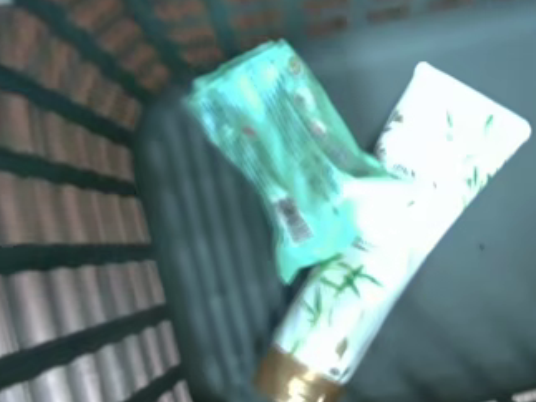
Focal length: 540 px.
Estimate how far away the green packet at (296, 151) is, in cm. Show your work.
True size ≈ 12.3 cm
Edge pixels: (242, 55), (349, 245)
Size in pixels = √((349 − 242)² + (245 − 55)²) = 218 px
Distance from the camera = focal length × true size ÷ size in pixels = 540 × 12.3 ÷ 218 = 30.5 cm
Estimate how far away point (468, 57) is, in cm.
32.7
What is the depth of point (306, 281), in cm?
29.6
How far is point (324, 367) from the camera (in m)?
0.283
